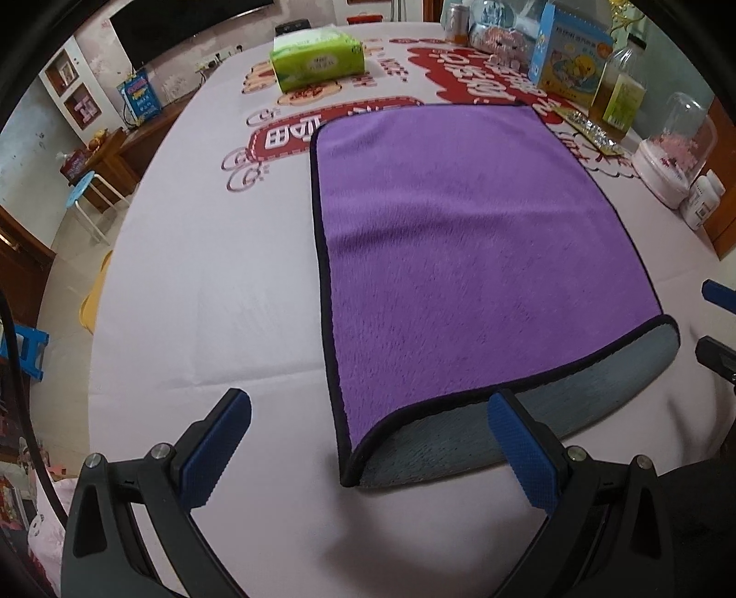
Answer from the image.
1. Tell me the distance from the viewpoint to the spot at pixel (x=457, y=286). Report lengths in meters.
About 0.176 m from the camera.
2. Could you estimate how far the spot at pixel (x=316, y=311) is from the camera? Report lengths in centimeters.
The depth is 18.2 cm.
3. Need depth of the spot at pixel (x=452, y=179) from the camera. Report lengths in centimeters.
Maybe 21.1 cm.
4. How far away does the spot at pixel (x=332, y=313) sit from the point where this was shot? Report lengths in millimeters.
Depth: 176 mm.
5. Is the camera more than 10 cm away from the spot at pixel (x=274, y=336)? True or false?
True.
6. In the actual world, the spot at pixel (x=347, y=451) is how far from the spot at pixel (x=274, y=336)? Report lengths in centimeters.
8.6 cm or so.
